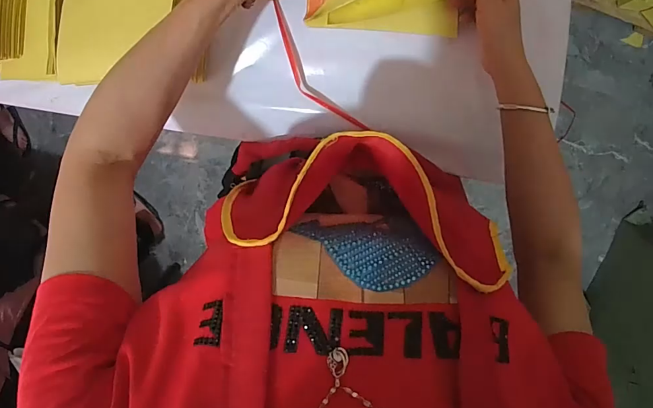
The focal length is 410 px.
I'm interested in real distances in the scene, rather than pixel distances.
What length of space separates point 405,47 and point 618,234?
153.4cm

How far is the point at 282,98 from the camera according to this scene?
0.427 metres

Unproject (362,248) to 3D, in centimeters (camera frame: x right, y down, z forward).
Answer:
(2.1, 2.6, 23.4)

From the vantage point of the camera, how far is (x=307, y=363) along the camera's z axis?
0.616 feet

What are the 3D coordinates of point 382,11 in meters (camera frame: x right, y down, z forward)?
(0.060, -0.193, 0.377)

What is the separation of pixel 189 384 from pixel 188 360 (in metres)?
0.013

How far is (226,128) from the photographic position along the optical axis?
455 millimetres

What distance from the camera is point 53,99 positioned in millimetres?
456

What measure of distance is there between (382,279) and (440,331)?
0.044 metres

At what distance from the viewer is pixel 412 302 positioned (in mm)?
215

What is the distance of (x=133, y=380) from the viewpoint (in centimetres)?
17.5

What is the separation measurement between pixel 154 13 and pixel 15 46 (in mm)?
208

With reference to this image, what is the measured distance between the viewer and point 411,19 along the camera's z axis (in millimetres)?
377

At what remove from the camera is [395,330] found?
20.4 cm

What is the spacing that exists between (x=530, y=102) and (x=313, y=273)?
262 millimetres

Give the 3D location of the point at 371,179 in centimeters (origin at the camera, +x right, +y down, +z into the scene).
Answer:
(3.7, -2.0, 33.4)

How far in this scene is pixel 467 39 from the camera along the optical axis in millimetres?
411
